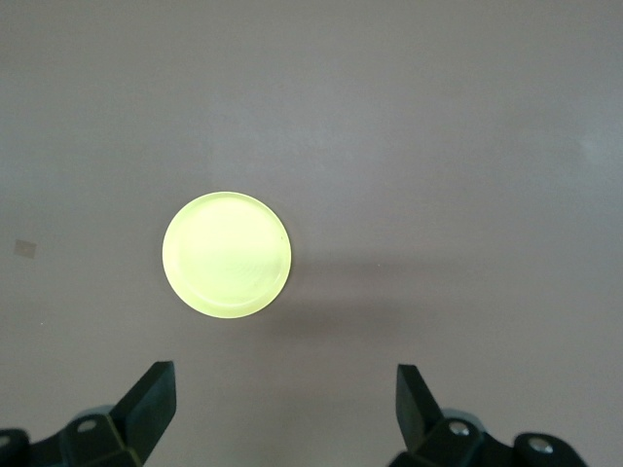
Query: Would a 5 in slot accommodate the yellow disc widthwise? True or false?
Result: false
